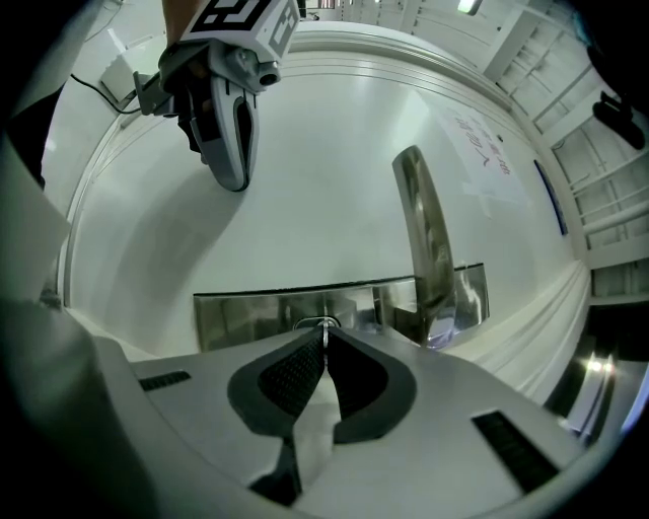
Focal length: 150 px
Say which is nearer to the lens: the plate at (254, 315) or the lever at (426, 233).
That's the lever.

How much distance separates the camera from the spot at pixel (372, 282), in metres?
Depth: 0.138 m.

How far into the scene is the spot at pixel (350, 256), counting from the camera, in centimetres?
Depth: 14.3 cm.

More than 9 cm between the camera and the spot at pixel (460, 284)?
Yes.

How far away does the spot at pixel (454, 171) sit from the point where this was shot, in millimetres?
166 mm or so.

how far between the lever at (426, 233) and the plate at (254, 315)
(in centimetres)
Roughly 14.4 cm in a straight line.

